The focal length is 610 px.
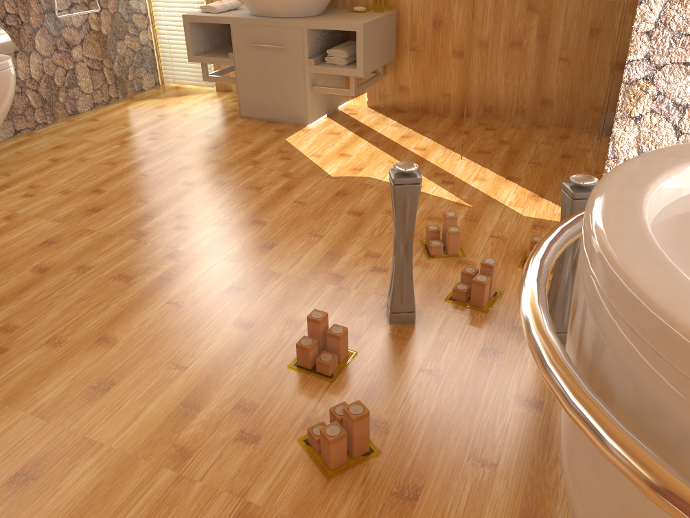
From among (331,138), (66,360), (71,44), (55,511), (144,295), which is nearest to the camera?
(55,511)

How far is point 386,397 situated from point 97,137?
8.48 feet

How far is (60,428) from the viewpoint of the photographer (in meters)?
1.45

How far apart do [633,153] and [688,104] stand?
0.23 meters

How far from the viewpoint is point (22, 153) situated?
3.18 meters

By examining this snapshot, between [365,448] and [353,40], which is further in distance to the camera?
[353,40]

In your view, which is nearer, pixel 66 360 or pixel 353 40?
pixel 66 360

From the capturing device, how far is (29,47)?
133 inches

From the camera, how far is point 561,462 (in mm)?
1001

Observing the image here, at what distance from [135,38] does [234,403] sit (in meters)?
3.34

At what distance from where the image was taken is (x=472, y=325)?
5.86 ft

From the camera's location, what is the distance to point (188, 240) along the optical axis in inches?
90.0

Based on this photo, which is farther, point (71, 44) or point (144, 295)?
point (71, 44)

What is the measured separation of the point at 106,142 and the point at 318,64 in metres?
1.23

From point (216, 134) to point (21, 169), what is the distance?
100 centimetres

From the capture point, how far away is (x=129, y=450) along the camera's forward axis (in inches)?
54.7

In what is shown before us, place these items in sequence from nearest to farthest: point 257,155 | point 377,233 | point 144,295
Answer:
point 144,295
point 377,233
point 257,155

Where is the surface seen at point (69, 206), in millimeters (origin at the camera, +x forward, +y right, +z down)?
(2579, -1168, -223)

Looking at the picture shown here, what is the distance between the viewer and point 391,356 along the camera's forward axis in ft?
5.48

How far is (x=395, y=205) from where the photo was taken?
1616mm

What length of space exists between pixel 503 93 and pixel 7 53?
2.49 metres

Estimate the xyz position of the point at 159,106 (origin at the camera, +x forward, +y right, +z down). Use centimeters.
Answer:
(393, -120, -99)

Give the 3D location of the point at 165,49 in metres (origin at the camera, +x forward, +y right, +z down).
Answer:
(4.28, -1.26, -1.47)
